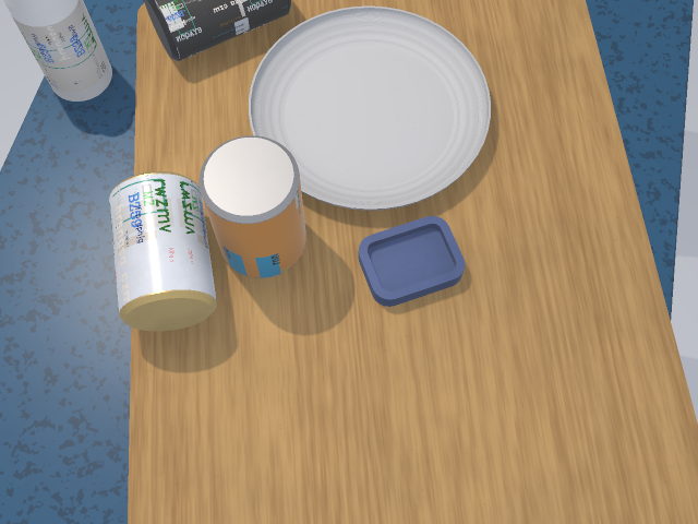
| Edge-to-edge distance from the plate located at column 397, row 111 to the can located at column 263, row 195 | 1.2 centimetres |
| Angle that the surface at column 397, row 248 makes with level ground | 0 deg |
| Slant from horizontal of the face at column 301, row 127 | 0 deg |
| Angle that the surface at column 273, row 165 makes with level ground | 0 deg |
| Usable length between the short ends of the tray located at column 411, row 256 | 6.6 centimetres |
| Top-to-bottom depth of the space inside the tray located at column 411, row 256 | 0.9 centimetres |
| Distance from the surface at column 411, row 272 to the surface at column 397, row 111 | 16.2 centimetres |
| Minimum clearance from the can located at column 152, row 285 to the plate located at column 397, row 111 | 6.5 centimetres |
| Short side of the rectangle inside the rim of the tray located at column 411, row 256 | 4.7 centimetres |
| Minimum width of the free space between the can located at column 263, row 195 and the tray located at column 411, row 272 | 4.6 centimetres |
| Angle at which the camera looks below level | 66 deg |
